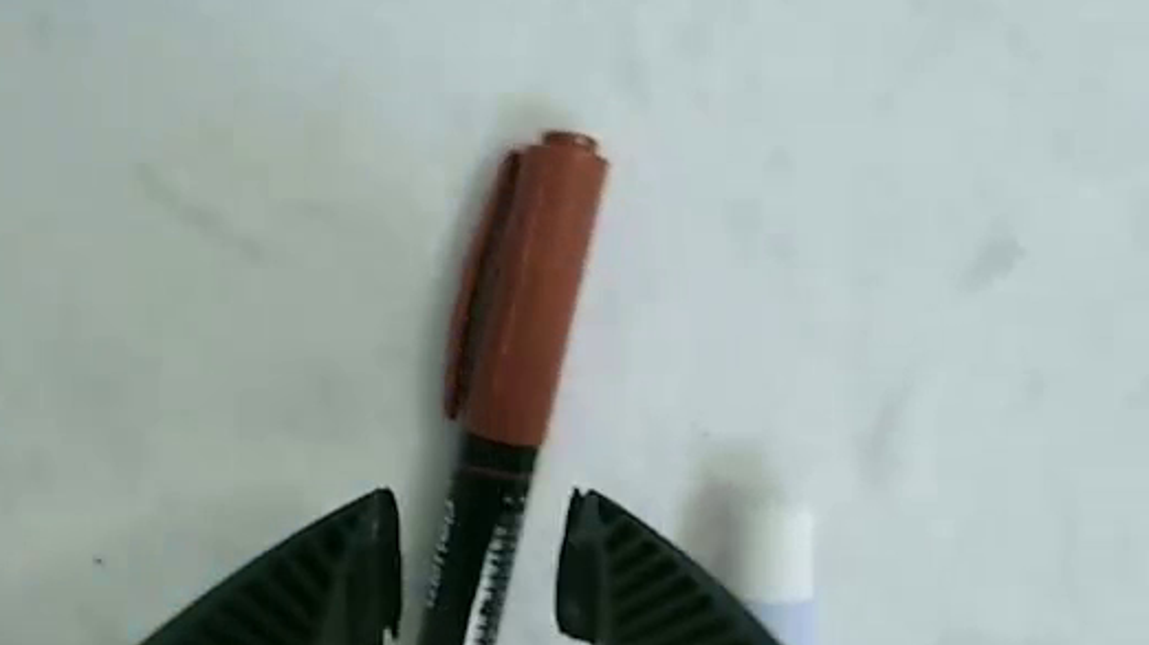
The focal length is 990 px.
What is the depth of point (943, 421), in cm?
14.7
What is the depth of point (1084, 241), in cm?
14.6
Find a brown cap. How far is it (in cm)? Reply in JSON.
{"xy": [511, 324], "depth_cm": 14.3}
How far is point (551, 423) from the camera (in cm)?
14.9
